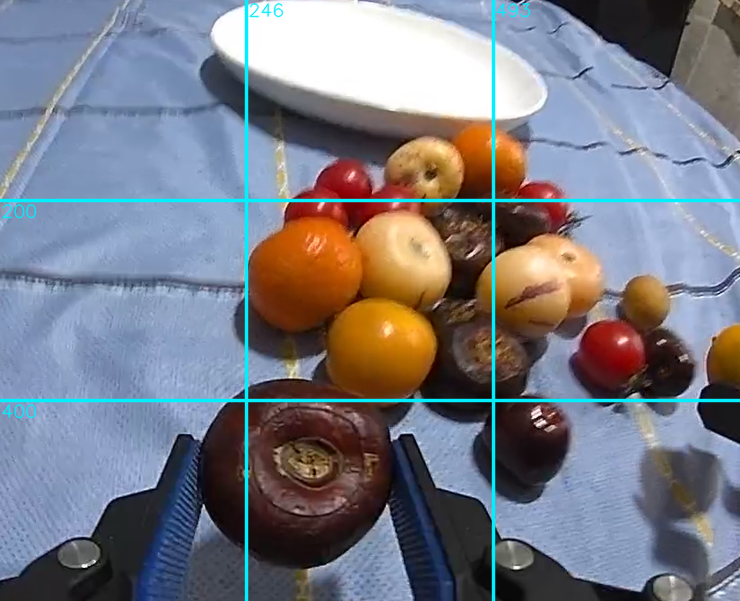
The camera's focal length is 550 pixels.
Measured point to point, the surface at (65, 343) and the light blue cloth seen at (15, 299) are 3.8 cm apart.
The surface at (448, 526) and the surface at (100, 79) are 40.2 cm apart.
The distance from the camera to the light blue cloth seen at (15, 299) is 20.1 cm.
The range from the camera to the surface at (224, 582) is 14.3 cm.
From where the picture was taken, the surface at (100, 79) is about 35.6 cm away.
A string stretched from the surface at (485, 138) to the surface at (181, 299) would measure 18.2 cm.
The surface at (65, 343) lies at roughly 19.2 cm from the camera.
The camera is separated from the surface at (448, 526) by 8.4 cm.
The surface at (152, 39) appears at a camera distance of 42.4 cm.
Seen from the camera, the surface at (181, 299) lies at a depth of 22.1 cm.
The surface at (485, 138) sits 29.0 cm from the camera.
